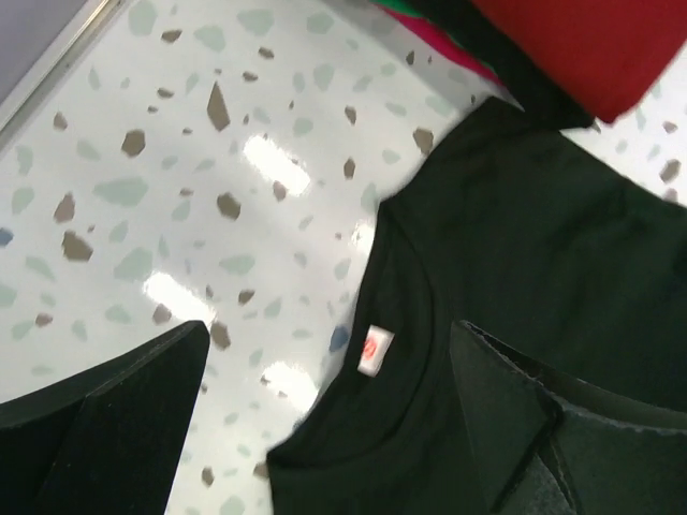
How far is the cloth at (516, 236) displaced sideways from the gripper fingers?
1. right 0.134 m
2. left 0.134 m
1
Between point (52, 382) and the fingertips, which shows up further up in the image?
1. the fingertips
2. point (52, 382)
1
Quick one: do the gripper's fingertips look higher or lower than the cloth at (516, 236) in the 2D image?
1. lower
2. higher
1
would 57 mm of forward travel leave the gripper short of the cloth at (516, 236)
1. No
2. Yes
2
